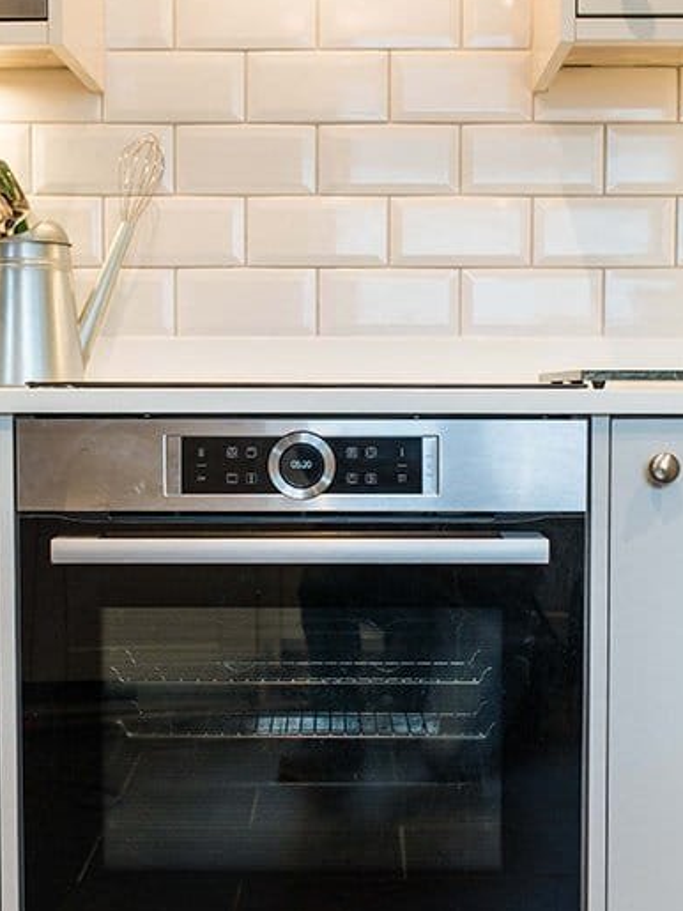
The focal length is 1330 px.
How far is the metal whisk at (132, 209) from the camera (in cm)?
205.3
